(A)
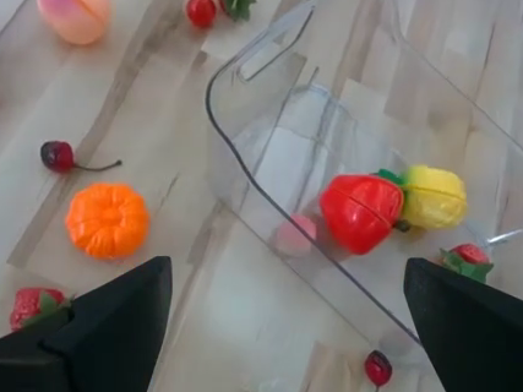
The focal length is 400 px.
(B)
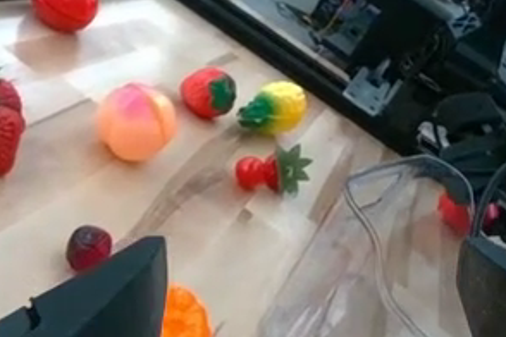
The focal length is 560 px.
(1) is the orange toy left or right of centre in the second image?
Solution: left
